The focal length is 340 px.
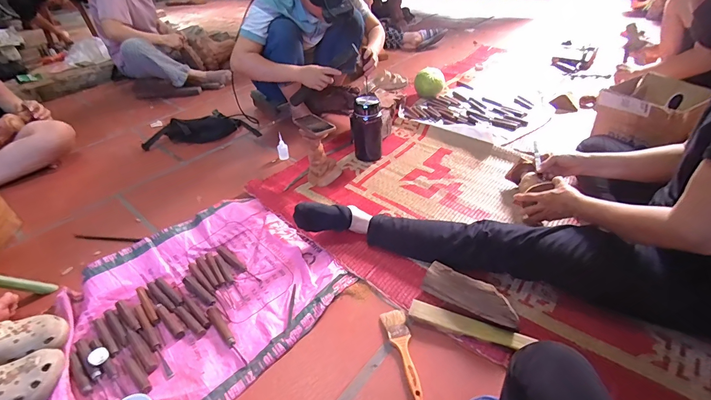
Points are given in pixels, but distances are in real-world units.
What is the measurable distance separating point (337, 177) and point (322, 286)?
1.512ft

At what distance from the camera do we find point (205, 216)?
3.132 ft

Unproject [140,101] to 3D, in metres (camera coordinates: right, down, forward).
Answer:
(-1.152, -0.530, 1.836)

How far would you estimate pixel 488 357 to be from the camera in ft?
2.10

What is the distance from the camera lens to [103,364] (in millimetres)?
675

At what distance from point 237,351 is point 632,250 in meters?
0.81

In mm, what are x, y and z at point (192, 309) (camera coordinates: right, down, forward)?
(-362, 244, 762)

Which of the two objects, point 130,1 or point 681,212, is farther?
point 130,1

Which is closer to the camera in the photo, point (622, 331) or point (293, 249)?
point (622, 331)

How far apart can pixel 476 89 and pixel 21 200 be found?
181.5cm

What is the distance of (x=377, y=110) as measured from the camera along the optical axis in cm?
112.4

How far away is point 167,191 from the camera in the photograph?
1134 millimetres

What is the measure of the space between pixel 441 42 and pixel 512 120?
3.595 ft

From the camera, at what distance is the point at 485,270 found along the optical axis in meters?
0.76

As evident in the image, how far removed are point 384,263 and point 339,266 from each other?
11.1cm

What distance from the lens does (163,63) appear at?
1695mm

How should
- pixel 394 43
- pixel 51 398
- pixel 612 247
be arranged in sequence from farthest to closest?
pixel 394 43
pixel 612 247
pixel 51 398

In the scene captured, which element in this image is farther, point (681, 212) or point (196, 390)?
point (196, 390)

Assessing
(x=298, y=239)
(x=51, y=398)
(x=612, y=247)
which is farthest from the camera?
(x=298, y=239)

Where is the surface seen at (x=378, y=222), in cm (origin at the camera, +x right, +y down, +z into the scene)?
(5.8, 5.6, 86.7)

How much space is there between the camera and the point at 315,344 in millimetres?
679

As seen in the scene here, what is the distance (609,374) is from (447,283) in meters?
0.31

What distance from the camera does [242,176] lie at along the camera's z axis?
1.19m
